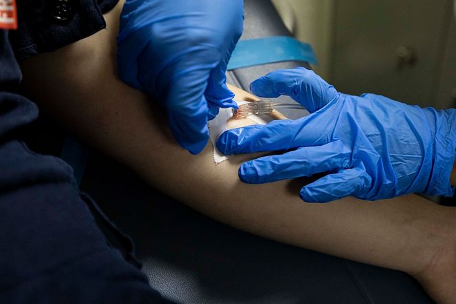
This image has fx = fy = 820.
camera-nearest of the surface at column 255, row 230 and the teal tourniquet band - the surface at column 255, row 230
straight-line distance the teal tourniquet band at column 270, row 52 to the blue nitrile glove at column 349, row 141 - 15.1 centimeters
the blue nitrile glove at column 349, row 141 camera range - 71.9 centimeters
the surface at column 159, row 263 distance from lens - 68.1 centimeters
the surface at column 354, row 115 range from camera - 72.9 centimeters
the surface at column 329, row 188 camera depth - 68.3 centimeters
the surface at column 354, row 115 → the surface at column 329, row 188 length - 8.1 centimeters
